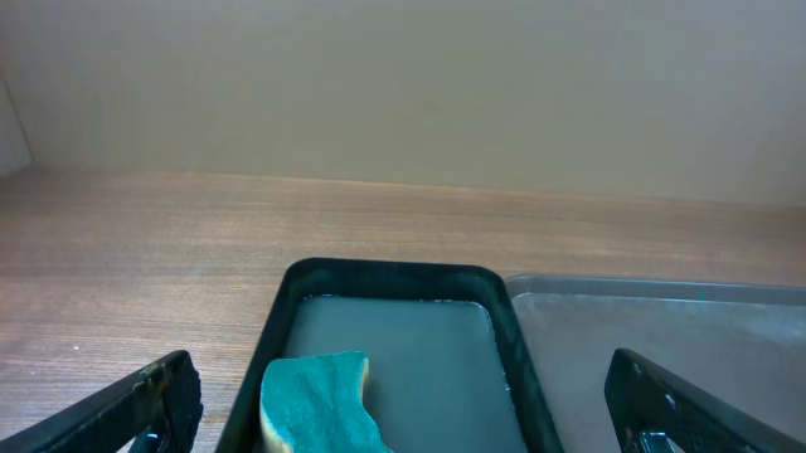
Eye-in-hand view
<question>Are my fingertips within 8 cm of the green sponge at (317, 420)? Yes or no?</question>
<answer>No</answer>
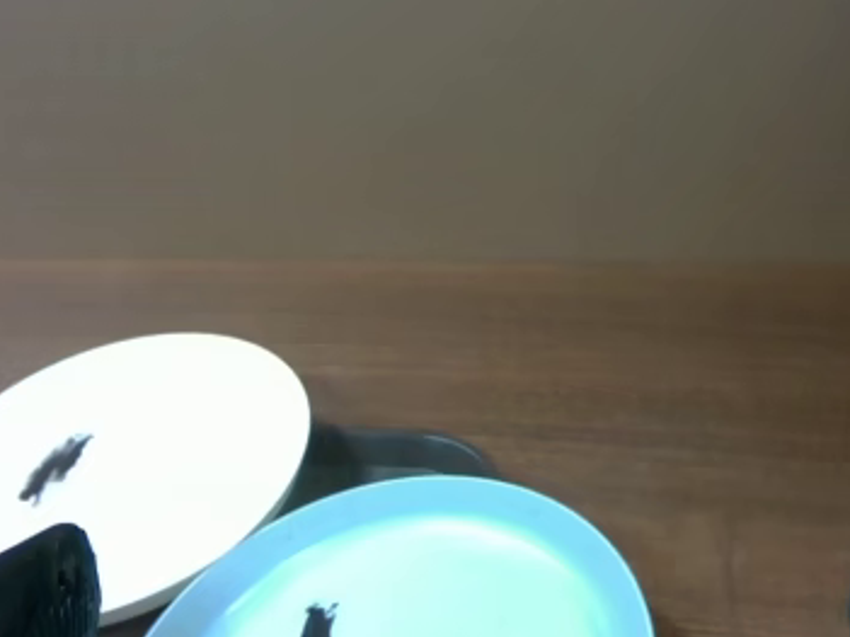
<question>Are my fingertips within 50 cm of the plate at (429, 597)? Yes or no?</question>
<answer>Yes</answer>
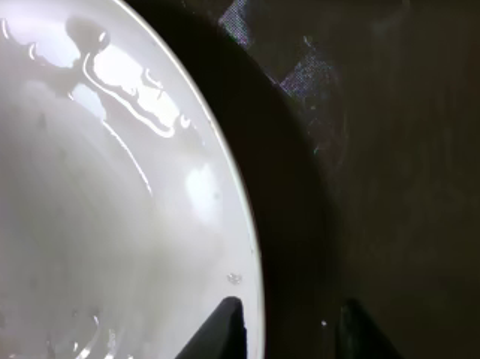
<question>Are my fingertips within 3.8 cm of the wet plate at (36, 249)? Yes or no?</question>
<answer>No</answer>
